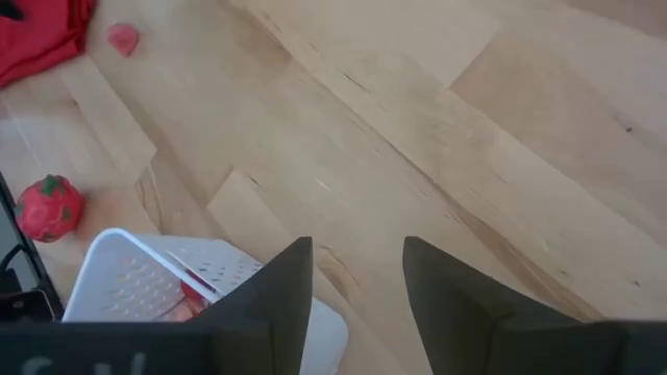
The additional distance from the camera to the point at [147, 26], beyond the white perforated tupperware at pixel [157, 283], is 86 millimeters.
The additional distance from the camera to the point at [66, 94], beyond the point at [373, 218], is 157 millimeters.
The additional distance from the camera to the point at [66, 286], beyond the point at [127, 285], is 122 millimeters.
